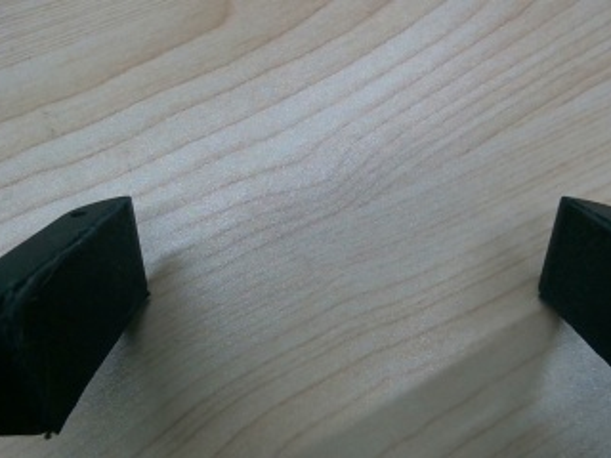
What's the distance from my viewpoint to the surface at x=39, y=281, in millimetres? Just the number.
59
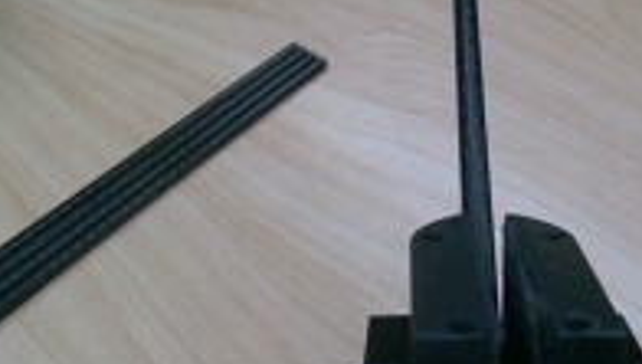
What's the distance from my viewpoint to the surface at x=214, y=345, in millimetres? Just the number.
225
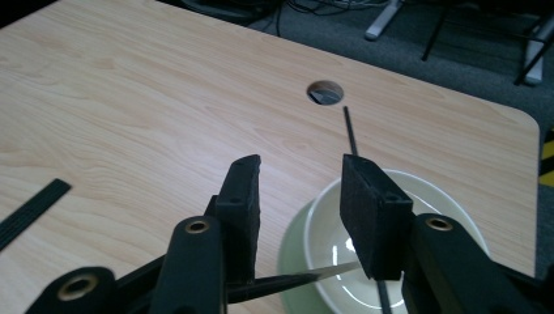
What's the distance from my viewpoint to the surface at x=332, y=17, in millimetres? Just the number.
1644
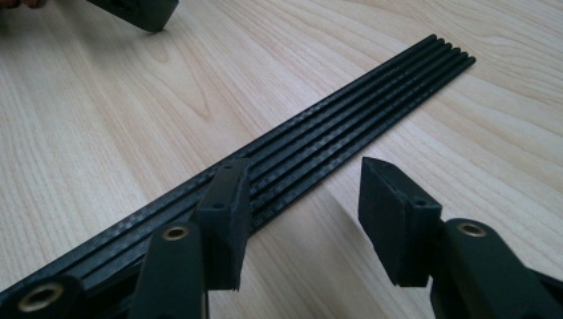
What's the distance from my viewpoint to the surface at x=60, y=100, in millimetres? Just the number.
145
